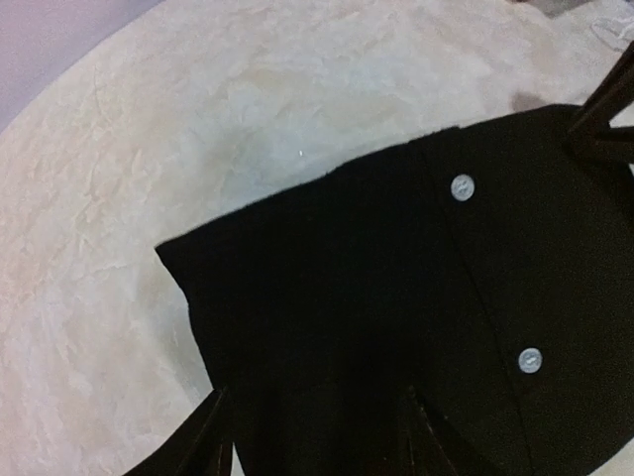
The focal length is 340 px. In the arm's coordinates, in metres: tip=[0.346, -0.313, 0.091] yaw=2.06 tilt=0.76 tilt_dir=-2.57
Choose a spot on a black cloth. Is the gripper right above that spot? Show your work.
Black cloth: at (360, 285)
Spot straight below the gripper: (324, 388)
Gap right in the picture ≈ 0.015 m
Gap up in the picture ≈ 0.045 m
Picture right, in the arm's axes = (cos(yaw), sin(yaw)) = (cos(2.06), sin(2.06)) = (-0.470, 0.883)
Picture up, in the arm's axes = (-sin(yaw), cos(yaw)) = (-0.883, -0.470)
Move = gap right * picture right + gap up * picture up = 0.015 * (-0.470, 0.883) + 0.045 * (-0.883, -0.470) = (-0.047, -0.008) m
New position = tip + move = (0.346, -0.313) + (-0.047, -0.008) = (0.299, -0.321) m
Distance to move = sqrt((-0.047)^2 + (-0.008)^2) = 0.048 m
Lined up (within 0.02 m)? 0.048 >= 0.02, so no
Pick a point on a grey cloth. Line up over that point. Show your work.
Grey cloth: at (60, 27)
Spot straight below the gripper: (324, 388)
Gap right in the picture ≈ -0.297 m
Gap up in the picture ≈ 0.327 m
Picture right, in the arm's axes = (cos(yaw), sin(yaw)) = (cos(2.06), sin(2.06)) = (-0.470, 0.883)
Picture up, in the arm's axes = (-sin(yaw), cos(yaw)) = (-0.883, -0.470)
Move = gap right * picture right + gap up * picture up = -0.297 * (-0.470, 0.883) + 0.327 * (-0.883, -0.470) = (-0.149, -0.416) m
New position = tip + move = (0.346, -0.313) + (-0.149, -0.416) = (0.197, -0.729) m
Distance to move = sqrt((-0.149)^2 + (-0.416)^2) = 0.442 m
Already lined up (within 0.02 m)? 0.442 >= 0.02, so no
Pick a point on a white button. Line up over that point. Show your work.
White button: at (463, 185)
Spot straight below the gripper: (324, 388)
Gap right in the picture ≈ 0.072 m
Gap up in the picture ≈ 0.095 m
Picture right, in the arm's axes = (cos(yaw), sin(yaw)) = (cos(2.06), sin(2.06)) = (-0.470, 0.883)
Picture up, in the arm's axes = (-sin(yaw), cos(yaw)) = (-0.883, -0.470)
Move = gap right * picture right + gap up * picture up = 0.072 * (-0.470, 0.883) + 0.095 * (-0.883, -0.470) = (-0.118, 0.019) m
New position = tip + move = (0.346, -0.313) + (-0.118, 0.019) = (0.228, -0.294) m
Distance to move = sqrt((-0.118)^2 + 0.019^2) = 0.120 m
Already lined up (within 0.02 m)? 0.120 >= 0.02, so no
